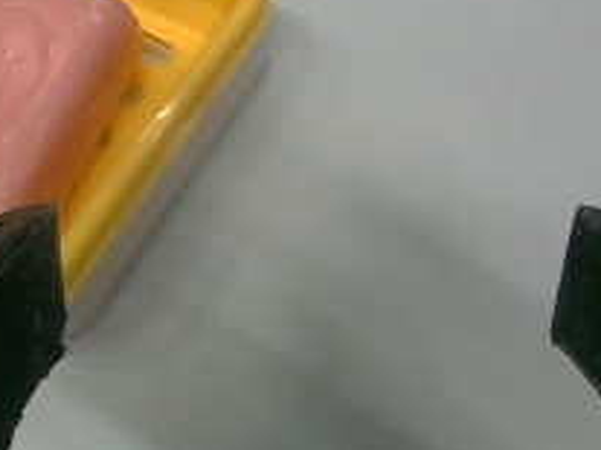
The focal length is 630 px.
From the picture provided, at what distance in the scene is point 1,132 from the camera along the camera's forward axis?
0.147m

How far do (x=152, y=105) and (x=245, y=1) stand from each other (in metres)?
0.042

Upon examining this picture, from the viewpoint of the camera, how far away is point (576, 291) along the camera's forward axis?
0.093 m

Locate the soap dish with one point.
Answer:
[193,30]

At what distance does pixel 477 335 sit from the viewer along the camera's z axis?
18.0cm

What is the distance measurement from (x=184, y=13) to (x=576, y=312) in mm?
151

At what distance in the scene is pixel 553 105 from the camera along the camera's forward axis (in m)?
0.210

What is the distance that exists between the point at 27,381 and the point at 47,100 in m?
0.093

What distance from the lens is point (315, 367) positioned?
0.173 metres

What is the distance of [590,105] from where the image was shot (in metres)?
0.211

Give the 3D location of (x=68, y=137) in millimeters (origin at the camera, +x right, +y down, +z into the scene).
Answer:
(-59, -22, 155)

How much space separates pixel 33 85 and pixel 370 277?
0.344ft

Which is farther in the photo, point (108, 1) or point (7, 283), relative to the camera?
point (108, 1)

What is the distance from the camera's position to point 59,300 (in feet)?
0.295

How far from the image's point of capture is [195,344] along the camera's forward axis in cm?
17.3

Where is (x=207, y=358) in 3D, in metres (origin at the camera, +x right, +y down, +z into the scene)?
(-0.026, 0.036, 0.172)

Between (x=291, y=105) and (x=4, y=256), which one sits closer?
(x=4, y=256)
